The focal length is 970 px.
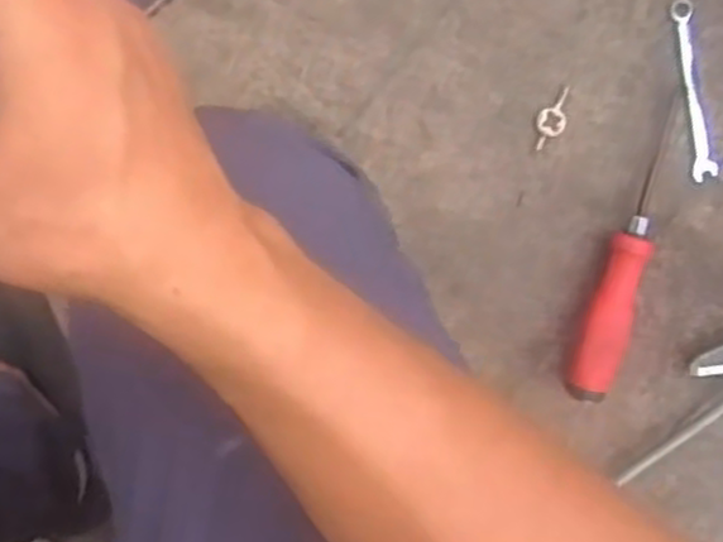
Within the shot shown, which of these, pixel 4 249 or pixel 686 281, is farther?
pixel 686 281

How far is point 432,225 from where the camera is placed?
24.90 inches

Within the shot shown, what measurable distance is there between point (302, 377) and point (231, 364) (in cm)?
2.0

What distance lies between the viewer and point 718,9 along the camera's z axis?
0.587 metres

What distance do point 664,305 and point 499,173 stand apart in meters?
0.137

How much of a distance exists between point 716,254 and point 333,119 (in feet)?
0.861

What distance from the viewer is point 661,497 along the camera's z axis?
64.5 centimetres

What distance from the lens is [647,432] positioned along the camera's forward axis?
63.8cm

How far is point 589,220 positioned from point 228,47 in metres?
0.258

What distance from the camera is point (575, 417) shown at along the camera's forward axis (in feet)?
2.120

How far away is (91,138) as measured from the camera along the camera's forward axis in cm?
24.8

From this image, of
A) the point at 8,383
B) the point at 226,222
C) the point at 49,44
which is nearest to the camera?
the point at 49,44

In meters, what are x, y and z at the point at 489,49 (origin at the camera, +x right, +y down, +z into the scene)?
(0.081, -0.140, 0.604)

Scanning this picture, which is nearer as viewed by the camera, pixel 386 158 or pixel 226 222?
pixel 226 222

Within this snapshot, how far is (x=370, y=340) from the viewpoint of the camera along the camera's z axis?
28.0 centimetres

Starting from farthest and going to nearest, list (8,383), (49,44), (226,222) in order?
(8,383) → (226,222) → (49,44)

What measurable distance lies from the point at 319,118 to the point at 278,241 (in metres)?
0.358

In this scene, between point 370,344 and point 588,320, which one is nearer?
point 370,344

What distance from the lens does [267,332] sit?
26.8cm

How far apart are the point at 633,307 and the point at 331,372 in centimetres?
38.4

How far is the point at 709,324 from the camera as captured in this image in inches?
24.33

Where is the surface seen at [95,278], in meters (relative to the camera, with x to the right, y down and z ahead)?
(-0.069, 0.002, 0.258)

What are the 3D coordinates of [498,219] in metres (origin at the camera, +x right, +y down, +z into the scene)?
(0.089, -0.034, 0.624)
